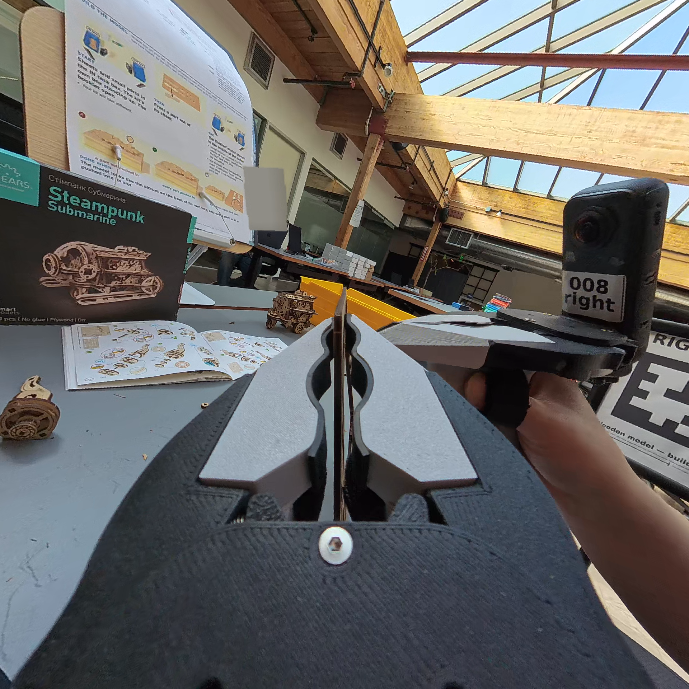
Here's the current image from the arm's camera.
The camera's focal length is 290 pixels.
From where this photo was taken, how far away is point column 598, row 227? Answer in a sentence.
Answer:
The camera is separated from point column 598, row 227 by 0.169 metres.
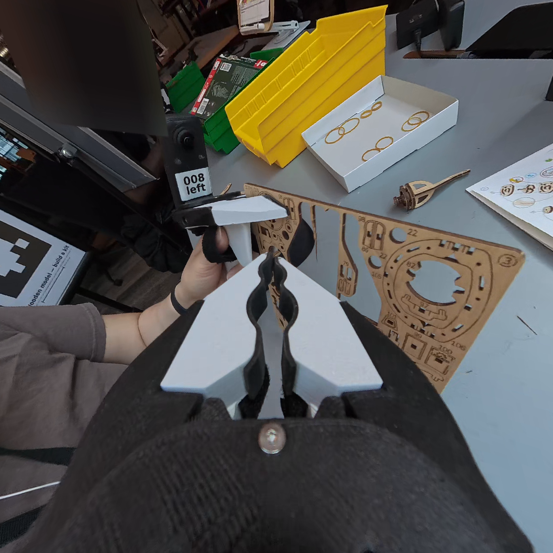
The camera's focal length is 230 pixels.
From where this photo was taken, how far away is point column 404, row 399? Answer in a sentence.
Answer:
The camera is separated from point column 404, row 399 by 0.061 metres.
